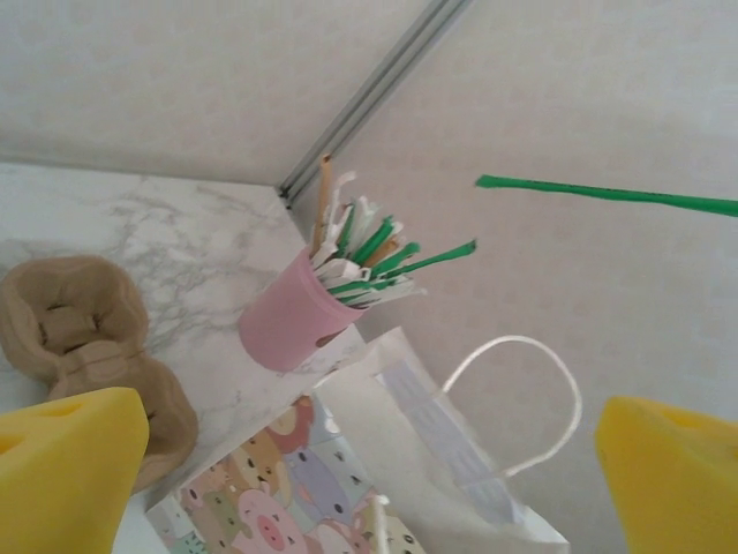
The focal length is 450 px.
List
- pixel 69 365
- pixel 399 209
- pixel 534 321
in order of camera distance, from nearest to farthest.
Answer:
pixel 69 365 < pixel 534 321 < pixel 399 209

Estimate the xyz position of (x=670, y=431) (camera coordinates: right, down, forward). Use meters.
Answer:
(0.050, 0.026, 0.074)

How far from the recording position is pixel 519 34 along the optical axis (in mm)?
646

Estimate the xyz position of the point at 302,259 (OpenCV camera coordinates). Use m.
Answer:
(-0.075, -0.018, 0.525)

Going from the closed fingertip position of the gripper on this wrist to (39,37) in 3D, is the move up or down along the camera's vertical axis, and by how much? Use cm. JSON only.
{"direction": "up", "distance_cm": 26.3}

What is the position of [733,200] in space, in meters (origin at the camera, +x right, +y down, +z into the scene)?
(0.433, -0.088, 0.528)

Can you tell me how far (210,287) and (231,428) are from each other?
193 mm

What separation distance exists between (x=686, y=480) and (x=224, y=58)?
634 mm

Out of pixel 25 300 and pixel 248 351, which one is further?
pixel 248 351

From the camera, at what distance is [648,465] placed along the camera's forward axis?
0.078 meters

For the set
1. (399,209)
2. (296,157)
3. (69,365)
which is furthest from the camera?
(296,157)

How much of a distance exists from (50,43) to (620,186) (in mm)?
679

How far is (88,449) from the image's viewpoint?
3.02 inches

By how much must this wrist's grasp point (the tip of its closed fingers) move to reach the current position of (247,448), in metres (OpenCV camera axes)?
(-0.081, 0.086, 0.204)

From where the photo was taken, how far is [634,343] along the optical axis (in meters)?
0.597

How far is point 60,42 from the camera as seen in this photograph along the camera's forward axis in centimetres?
45.5

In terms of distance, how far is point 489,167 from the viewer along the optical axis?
689mm

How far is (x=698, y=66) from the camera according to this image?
0.535m

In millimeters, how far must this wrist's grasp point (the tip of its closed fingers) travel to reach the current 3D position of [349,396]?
237

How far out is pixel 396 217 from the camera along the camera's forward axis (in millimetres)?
789

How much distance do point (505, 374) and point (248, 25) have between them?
604 mm

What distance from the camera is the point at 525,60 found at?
0.645 metres

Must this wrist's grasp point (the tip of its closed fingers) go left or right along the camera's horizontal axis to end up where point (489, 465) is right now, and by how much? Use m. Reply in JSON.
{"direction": "right", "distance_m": 0.092}

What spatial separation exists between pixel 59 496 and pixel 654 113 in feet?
2.245

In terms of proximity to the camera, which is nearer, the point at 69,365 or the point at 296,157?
the point at 69,365

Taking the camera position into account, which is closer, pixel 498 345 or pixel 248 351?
pixel 248 351

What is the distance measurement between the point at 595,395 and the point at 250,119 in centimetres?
65.1
